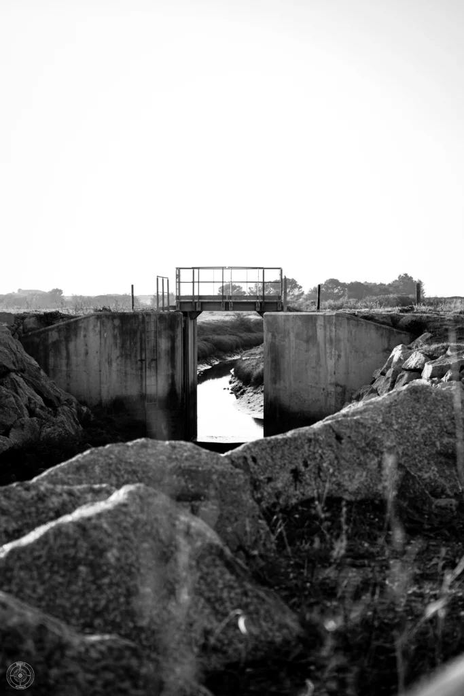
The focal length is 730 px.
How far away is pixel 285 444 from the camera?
6.79 m

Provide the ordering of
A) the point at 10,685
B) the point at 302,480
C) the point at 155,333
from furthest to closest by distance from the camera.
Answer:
1. the point at 155,333
2. the point at 302,480
3. the point at 10,685

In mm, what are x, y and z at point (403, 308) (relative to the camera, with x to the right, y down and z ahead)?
(5221, -1207, 22203)

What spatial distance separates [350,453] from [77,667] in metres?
3.98

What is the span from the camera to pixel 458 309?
907 inches

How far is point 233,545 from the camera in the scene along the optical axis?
5.57 meters

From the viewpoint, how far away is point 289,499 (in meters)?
6.47

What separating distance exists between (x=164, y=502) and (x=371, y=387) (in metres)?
13.3

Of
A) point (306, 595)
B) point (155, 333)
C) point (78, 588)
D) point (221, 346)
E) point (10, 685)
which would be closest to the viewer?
point (10, 685)

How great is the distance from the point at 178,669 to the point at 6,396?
40.1 feet

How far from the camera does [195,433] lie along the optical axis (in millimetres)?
21844

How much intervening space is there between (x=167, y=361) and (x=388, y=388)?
633cm

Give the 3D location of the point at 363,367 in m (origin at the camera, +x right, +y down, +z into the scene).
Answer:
(3.43, 0.50, 19.05)

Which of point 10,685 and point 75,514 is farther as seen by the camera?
point 75,514

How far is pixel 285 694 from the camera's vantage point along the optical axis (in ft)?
13.8

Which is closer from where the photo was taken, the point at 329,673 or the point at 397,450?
the point at 329,673

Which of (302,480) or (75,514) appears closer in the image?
(75,514)

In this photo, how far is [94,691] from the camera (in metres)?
3.39

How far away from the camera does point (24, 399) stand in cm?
1608

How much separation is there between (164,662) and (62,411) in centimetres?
1386

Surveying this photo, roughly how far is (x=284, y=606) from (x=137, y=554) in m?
1.08

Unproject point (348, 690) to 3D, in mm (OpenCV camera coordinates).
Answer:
(663, 1940, 4145)

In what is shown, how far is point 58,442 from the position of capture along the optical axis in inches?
611
